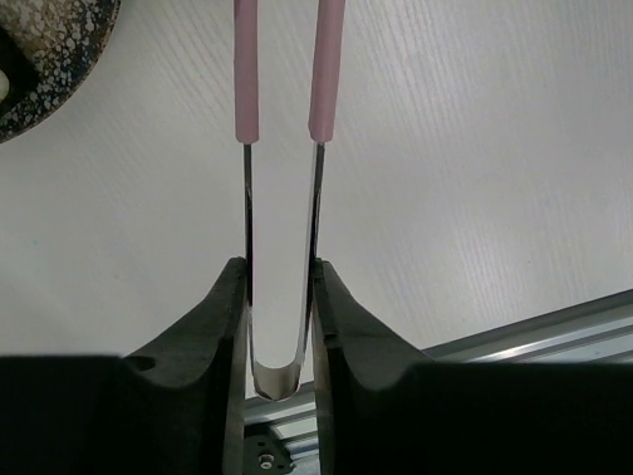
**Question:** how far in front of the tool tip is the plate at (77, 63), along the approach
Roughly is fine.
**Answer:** 5 inches

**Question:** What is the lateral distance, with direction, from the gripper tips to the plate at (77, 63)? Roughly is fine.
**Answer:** left 4 inches

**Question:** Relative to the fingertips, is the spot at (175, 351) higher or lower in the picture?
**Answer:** lower

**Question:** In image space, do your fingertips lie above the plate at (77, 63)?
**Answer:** no

